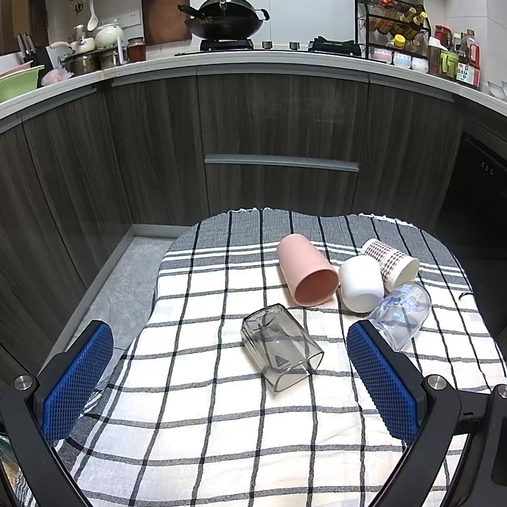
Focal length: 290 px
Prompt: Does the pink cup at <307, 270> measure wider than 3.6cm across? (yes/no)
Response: Yes

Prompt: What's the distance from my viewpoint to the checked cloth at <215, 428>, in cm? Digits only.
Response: 27.2

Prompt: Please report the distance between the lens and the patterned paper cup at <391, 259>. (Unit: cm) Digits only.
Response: 39.5

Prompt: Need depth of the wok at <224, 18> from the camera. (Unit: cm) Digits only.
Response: 83.9

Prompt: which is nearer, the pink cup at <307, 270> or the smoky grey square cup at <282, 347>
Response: smoky grey square cup

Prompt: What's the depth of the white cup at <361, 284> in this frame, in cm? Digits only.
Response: 36.6

